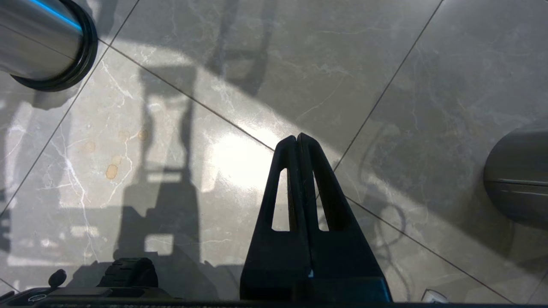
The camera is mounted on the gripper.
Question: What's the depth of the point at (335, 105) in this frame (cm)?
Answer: ~61.0 cm

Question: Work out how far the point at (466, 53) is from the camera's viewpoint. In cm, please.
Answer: ~59.9 cm

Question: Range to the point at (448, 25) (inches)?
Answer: ~23.7 in

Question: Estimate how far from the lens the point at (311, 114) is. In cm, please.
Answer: ~61.2 cm

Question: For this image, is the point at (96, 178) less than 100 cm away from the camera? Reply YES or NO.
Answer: YES

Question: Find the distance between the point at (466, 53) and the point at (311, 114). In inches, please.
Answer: ~14.4 in

